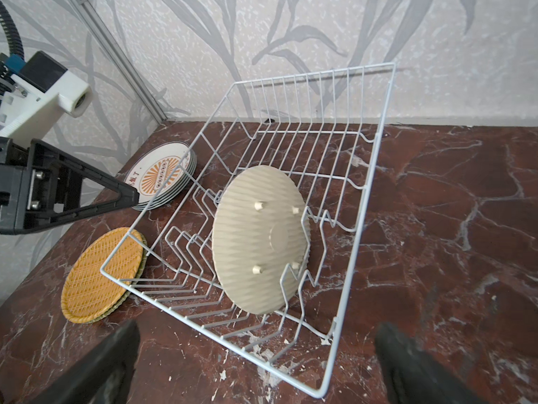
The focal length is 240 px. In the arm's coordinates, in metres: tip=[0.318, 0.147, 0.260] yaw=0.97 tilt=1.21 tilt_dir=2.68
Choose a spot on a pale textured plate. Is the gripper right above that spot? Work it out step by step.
Pale textured plate: at (258, 234)
Where the gripper would land: (330, 391)
Error right in the image ≈ -0.046 m
Error up in the image ≈ 0.137 m
Image right, in the arm's axes = (cos(yaw), sin(yaw)) = (cos(0.97), sin(0.97)) = (0.565, 0.825)
Image up, in the arm's axes = (-sin(yaw), cos(yaw)) = (-0.825, 0.565)
Move = error right · image right + error up · image up = -0.046 · (0.565, 0.825) + 0.137 · (-0.825, 0.565) = (-0.139, 0.039) m
Target = tip + move = (0.318, 0.147) + (-0.139, 0.039) = (0.179, 0.186) m
Length of the move = √((-0.139)² + 0.039²) = 0.144 m
Lined up (within 0.02 m)? 0.144 ≥ 0.02, so no
